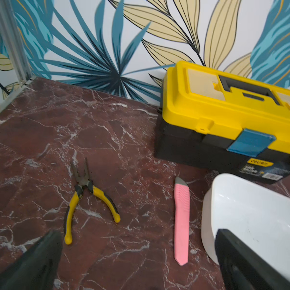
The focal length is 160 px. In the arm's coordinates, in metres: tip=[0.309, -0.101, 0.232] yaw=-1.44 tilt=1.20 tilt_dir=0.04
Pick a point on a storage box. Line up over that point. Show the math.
Storage box: pixel (270, 220)
Where the gripper would land: (104, 274)
Error right in the picture ~ 0.356 m
Error up in the picture ~ 0.096 m
Picture right, in the arm's axes = (cos(yaw), sin(yaw)) = (cos(-1.44), sin(-1.44)) = (0.130, -0.991)
Picture up, in the arm's axes = (-sin(yaw), cos(yaw)) = (0.991, 0.130)
Move = error right * picture right + error up * picture up = 0.356 * (0.130, -0.991) + 0.096 * (0.991, 0.130) = (0.141, -0.340) m
Target = tip + move = (0.309, -0.101) + (0.141, -0.340) = (0.450, -0.441) m
Distance to move = sqrt(0.141**2 + (-0.340)**2) = 0.368 m
Already lined up (within 0.02 m)? 0.368 >= 0.02, so no
